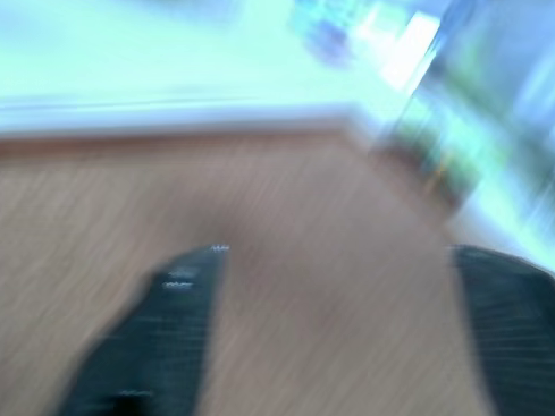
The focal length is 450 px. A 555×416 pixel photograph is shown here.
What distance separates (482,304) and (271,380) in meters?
0.10

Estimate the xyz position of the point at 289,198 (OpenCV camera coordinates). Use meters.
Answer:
(0.007, -0.005, 0.256)

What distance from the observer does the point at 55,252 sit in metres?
0.16

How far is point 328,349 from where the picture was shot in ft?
0.61

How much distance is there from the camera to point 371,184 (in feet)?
1.07

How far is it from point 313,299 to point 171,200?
7.9 centimetres

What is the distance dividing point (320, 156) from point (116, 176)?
15.8cm

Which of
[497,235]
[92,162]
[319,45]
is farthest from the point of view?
[319,45]

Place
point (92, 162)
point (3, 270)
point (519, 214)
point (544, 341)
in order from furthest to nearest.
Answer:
point (519, 214), point (92, 162), point (3, 270), point (544, 341)

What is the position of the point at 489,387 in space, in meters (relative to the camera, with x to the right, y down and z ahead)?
(0.040, 0.034, 0.080)

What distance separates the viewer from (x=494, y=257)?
93 millimetres

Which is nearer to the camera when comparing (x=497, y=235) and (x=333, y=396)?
(x=333, y=396)

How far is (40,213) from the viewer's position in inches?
6.58

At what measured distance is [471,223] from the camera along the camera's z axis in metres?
0.37

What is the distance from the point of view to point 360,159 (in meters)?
0.35

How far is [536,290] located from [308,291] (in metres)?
0.14

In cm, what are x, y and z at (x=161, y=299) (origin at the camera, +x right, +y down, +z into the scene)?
(-1.9, 1.5, 7.4)

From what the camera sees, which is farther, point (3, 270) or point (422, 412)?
point (422, 412)

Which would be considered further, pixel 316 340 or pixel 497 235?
pixel 497 235

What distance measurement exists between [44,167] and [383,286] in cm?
17.0

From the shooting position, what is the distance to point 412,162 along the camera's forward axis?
0.41m

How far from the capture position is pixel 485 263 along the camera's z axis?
3.62 inches
